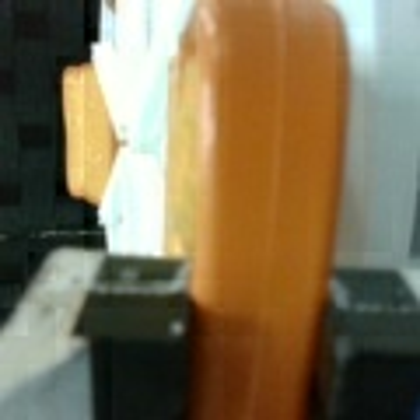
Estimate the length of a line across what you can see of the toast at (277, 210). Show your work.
True span ≈ 1.4 cm
Endpoints: (202, 209), (335, 211)
Span in pixels = √((335 − 202)² + (211 − 209)²) = 133 px
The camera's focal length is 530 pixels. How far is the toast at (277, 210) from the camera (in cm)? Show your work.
Distance from the camera = focal length × true span / span in pixels = 530 × 1.4 / 133 = 5.6 cm
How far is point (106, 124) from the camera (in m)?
0.293
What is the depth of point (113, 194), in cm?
26.0
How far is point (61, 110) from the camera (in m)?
0.601
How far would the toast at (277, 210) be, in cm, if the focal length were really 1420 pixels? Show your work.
Distance from the camera = focal length × true span / span in pixels = 1420 × 1.4 / 133 = 14.9 cm
